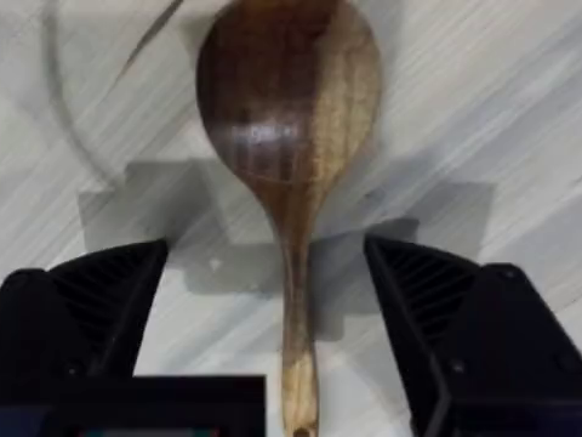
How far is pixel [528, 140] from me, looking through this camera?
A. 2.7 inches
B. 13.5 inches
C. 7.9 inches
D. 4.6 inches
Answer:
C.
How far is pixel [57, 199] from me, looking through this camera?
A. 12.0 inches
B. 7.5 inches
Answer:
B.
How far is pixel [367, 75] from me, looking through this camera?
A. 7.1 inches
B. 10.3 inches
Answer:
A.
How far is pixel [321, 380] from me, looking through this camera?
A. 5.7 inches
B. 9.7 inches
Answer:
B.
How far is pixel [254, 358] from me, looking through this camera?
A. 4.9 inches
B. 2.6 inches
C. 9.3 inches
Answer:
C.
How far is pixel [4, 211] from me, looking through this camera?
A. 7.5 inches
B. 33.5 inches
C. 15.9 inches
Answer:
A.
